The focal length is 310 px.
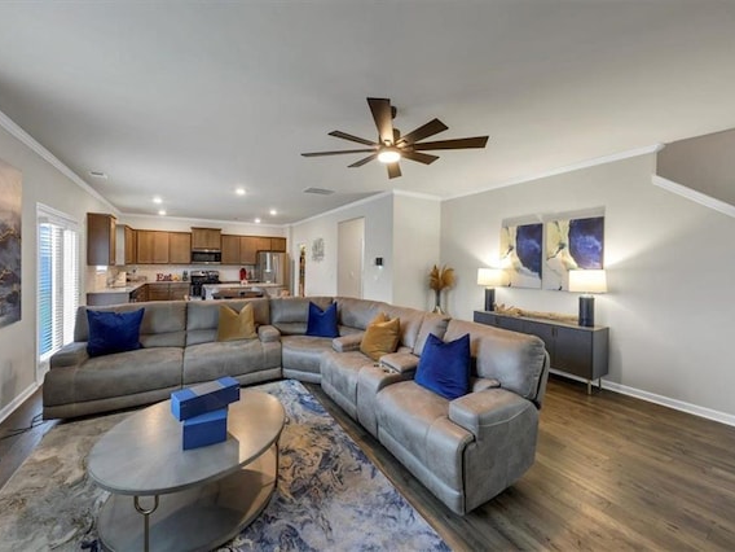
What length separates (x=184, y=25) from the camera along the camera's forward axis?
1.70 meters

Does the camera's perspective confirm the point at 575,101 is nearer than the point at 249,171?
Yes

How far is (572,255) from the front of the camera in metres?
3.96

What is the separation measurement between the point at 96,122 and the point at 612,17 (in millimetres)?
4035

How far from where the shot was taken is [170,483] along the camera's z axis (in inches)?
53.7

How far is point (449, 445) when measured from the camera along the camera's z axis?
5.65 ft

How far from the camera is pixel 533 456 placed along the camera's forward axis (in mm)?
2035

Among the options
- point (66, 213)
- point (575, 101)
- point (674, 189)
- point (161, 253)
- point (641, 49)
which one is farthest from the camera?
point (161, 253)

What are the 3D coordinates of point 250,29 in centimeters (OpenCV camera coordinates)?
(-66, -139, 173)

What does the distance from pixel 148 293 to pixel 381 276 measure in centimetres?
621

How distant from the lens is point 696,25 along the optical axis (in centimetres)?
173

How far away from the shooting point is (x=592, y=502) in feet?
6.26

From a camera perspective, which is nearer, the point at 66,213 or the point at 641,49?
the point at 641,49

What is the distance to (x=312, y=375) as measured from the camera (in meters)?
3.56

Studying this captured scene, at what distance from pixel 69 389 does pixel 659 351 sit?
5.76 metres

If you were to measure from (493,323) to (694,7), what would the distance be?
11.4 feet

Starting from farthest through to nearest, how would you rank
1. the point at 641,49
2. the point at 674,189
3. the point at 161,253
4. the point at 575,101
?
the point at 161,253, the point at 674,189, the point at 575,101, the point at 641,49

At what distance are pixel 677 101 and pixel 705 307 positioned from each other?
6.53ft

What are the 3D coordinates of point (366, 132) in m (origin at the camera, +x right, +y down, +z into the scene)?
(-0.01, -1.41, 3.05)

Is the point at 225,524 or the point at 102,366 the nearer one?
the point at 225,524

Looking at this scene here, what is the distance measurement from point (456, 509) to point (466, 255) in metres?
4.18

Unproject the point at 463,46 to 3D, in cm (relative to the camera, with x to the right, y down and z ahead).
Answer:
(58, -139, 187)

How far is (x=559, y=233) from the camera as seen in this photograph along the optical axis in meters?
4.08
